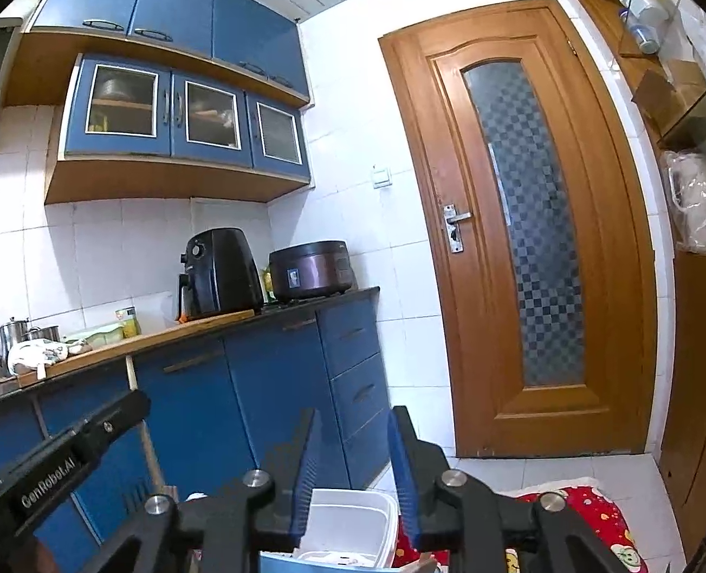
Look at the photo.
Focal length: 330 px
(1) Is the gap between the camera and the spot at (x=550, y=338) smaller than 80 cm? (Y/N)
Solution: N
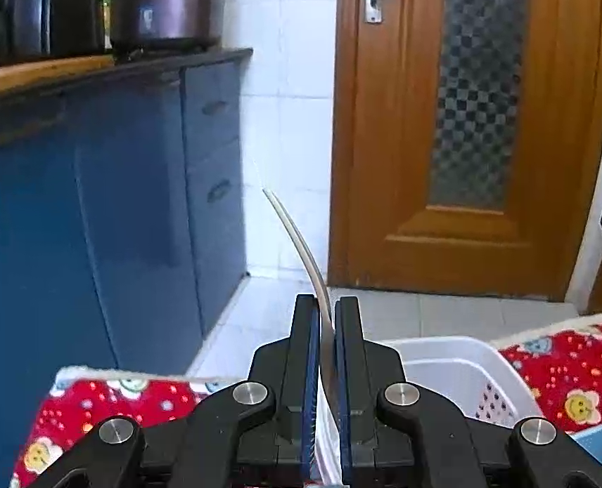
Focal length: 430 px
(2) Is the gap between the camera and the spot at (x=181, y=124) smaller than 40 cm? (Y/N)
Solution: N
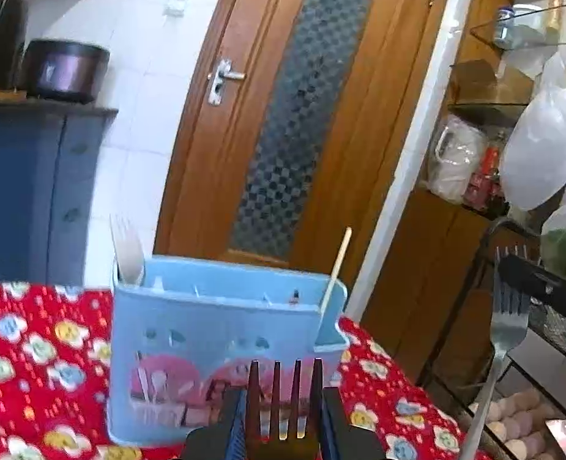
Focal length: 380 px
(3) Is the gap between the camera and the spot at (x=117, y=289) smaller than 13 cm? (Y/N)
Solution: N
